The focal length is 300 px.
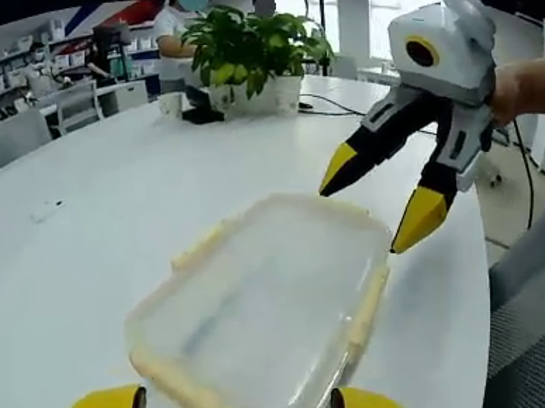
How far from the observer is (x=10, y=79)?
3461 millimetres

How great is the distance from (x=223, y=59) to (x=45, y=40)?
5.905 m

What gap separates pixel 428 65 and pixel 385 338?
20.5 cm

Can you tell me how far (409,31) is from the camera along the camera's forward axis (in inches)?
6.51

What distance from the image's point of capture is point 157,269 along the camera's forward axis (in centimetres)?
26.8

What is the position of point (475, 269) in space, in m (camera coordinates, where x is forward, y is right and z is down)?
(0.269, 0.227, 0.061)

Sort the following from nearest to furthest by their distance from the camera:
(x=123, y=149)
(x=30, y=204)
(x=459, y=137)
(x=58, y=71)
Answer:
(x=459, y=137) < (x=30, y=204) < (x=123, y=149) < (x=58, y=71)

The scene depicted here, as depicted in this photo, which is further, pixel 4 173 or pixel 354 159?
pixel 4 173

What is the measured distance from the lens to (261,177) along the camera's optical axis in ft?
1.443

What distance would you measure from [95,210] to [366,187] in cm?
39.2

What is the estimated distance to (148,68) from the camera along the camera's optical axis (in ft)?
15.901

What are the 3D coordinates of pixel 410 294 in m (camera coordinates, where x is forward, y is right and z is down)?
(0.241, 0.127, 0.077)

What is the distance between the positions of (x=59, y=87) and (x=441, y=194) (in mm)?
5423

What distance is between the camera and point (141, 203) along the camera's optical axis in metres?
0.383

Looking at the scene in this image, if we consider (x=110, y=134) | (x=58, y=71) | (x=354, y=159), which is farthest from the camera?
(x=58, y=71)

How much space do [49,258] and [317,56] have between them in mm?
746

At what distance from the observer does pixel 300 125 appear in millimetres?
698

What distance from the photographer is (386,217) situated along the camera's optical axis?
0.352 metres

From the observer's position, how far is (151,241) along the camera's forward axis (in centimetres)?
30.6

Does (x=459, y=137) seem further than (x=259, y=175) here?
No

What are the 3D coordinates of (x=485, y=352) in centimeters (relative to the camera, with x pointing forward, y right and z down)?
(18.1, 18.5, 11.2)

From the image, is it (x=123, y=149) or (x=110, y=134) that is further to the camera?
(x=110, y=134)

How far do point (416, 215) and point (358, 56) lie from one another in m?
5.586
